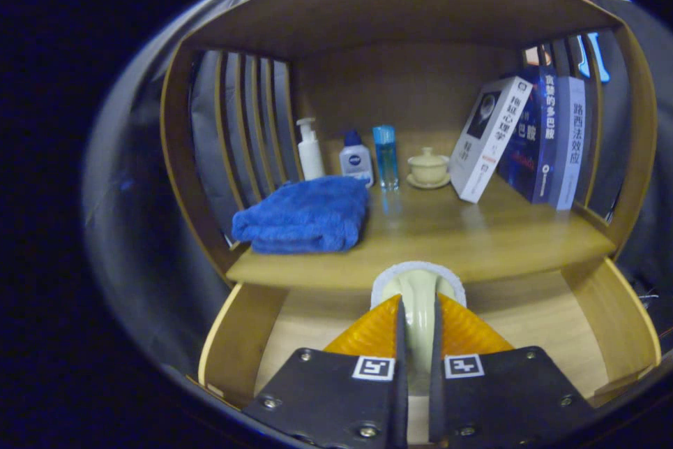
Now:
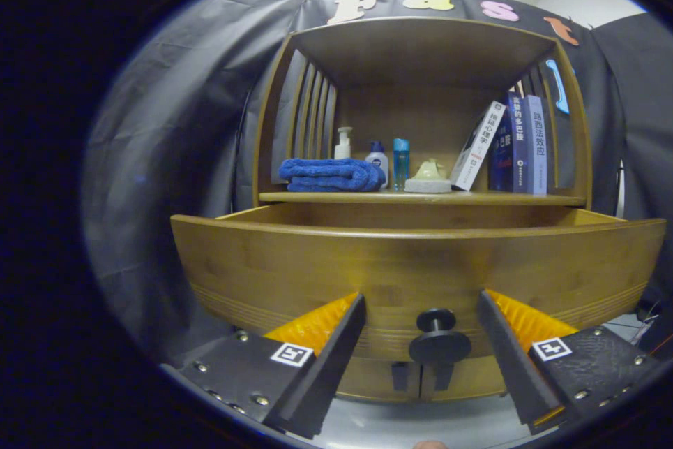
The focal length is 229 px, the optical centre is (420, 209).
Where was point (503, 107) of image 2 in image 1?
[530, 86]
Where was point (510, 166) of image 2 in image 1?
[531, 169]
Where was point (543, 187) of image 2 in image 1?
[569, 202]
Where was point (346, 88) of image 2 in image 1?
[302, 58]
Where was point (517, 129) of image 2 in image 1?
[548, 123]
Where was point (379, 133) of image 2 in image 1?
[352, 113]
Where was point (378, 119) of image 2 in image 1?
[348, 94]
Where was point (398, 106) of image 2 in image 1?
[374, 73]
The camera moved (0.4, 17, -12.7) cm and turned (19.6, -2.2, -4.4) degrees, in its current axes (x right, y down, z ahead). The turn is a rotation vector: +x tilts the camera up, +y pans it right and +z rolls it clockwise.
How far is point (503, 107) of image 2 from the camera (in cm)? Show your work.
Match in image 1: (530, 86)
Lens distortion: too large to triangulate
Estimated depth: about 46.0 cm
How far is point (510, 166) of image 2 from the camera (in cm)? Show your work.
Match in image 1: (531, 169)
Lens distortion: too large to triangulate
Estimated depth: about 47.3 cm
